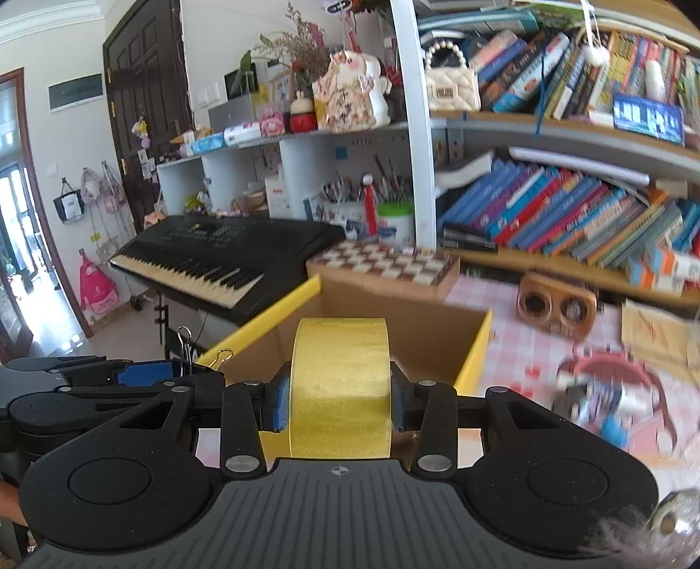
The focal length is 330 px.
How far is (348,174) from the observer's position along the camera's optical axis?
100.2 cm

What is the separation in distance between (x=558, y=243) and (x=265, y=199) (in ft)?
2.994

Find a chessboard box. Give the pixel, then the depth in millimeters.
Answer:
[385,267], 615 millimeters

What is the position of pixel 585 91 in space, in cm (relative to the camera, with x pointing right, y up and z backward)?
(46.9, 37.8, -39.6)

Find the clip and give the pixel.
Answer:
(186, 350)

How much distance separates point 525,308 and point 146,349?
6.649ft

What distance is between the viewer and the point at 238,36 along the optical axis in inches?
37.69

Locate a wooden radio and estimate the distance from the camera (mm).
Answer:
[556,307], 419 mm

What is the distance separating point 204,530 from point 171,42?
1.932m

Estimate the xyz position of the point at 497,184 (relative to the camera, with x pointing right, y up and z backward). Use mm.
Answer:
(332, 223, -600)

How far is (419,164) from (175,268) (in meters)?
0.686

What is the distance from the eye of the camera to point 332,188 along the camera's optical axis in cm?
93.5

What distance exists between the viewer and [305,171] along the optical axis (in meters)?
0.919

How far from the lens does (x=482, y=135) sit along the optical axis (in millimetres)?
713

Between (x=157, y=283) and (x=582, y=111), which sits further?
(x=157, y=283)

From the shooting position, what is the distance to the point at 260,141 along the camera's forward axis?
849 millimetres

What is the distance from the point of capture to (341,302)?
446 mm

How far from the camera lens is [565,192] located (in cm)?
51.9

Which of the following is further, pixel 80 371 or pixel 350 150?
pixel 350 150

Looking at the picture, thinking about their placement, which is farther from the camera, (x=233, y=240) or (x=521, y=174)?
(x=233, y=240)
